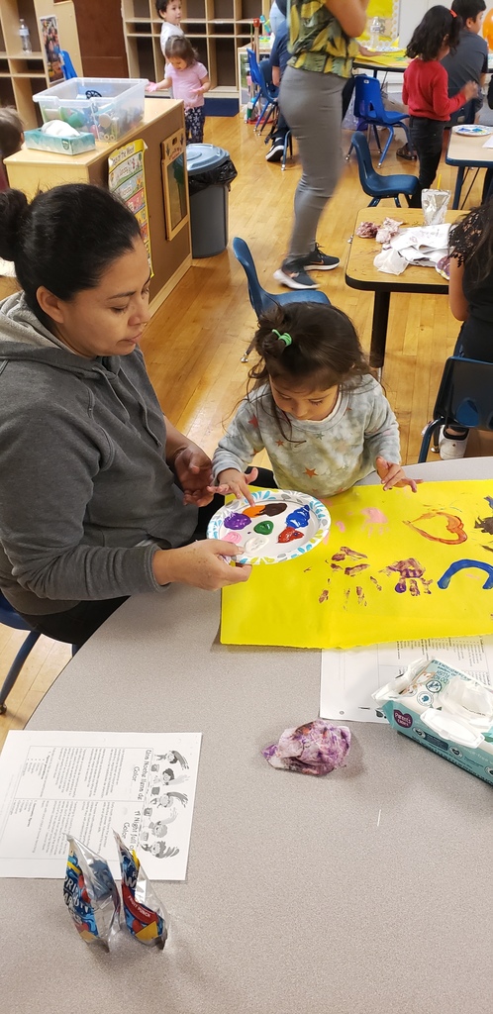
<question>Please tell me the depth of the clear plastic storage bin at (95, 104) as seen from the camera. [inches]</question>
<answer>approximately 142.3 in</answer>
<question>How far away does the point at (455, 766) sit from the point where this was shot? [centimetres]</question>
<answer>approximately 142.5 cm</answer>
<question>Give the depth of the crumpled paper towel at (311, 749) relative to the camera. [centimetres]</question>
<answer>approximately 143.4 cm</answer>
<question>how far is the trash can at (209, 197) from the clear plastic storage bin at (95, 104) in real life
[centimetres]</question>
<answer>approximately 131.7 cm</answer>
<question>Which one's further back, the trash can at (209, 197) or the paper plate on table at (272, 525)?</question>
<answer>the trash can</answer>
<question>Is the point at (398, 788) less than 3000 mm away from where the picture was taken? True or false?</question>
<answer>true</answer>
